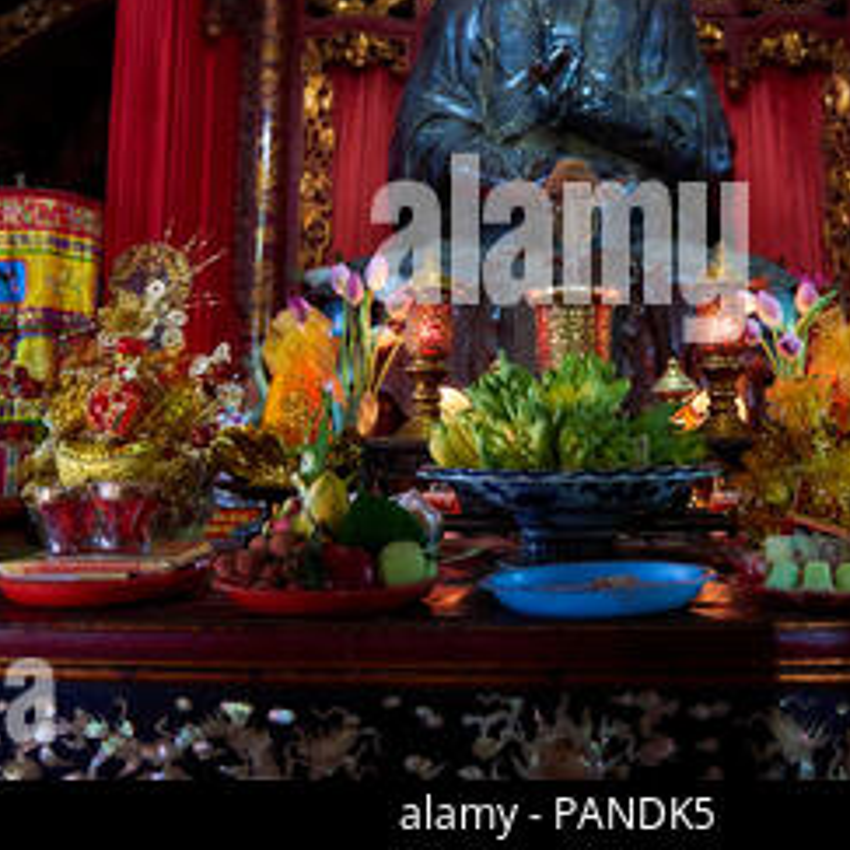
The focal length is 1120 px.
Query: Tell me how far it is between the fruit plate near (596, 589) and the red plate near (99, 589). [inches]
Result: About 21.8 inches
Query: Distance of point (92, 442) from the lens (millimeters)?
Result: About 1686 millimeters
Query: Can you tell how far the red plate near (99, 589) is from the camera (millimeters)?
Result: About 1252 millimeters
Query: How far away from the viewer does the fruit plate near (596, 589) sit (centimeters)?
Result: About 123.0 centimeters
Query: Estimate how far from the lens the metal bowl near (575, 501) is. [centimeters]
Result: About 144.5 centimeters
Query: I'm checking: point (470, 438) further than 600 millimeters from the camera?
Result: Yes
